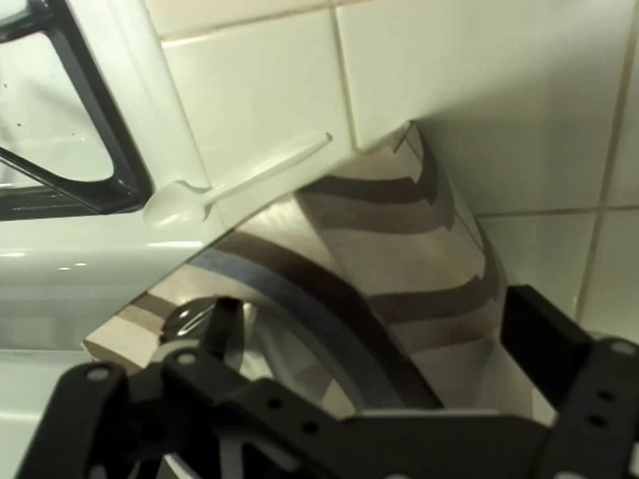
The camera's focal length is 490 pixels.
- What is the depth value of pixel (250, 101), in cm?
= 23.6
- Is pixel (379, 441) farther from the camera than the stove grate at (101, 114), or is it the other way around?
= stove grate at (101, 114)
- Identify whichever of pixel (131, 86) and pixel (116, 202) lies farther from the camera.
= pixel (116, 202)
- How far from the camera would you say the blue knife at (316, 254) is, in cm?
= not found
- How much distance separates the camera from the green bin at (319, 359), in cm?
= no green bin in view
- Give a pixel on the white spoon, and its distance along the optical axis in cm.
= (255, 176), 25.9 cm
